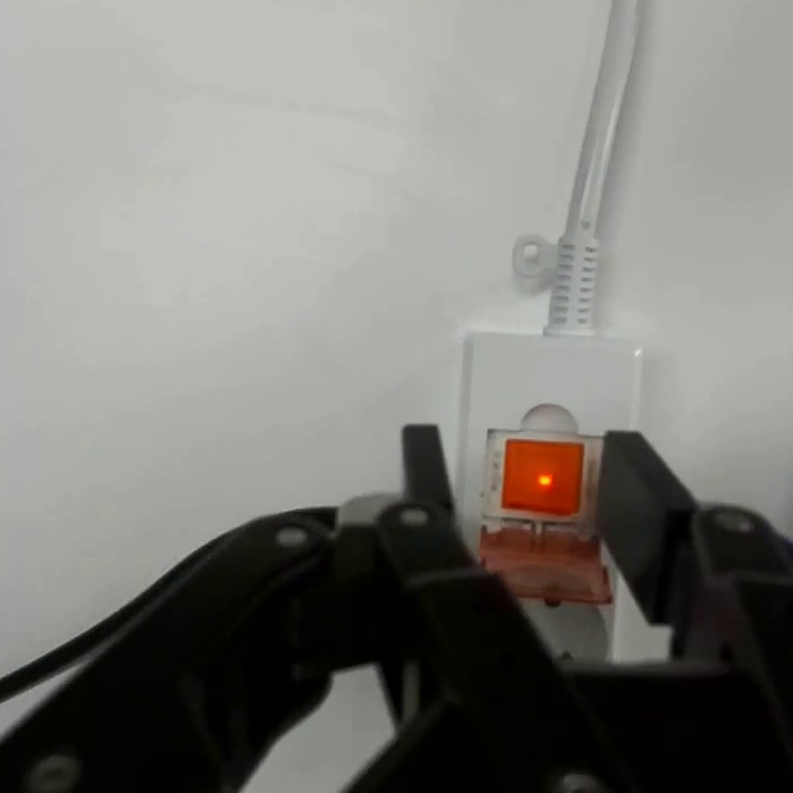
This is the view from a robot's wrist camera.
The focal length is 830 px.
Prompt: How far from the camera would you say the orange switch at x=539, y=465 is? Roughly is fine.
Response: 23 centimetres

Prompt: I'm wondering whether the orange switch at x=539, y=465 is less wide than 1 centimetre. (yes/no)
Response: No

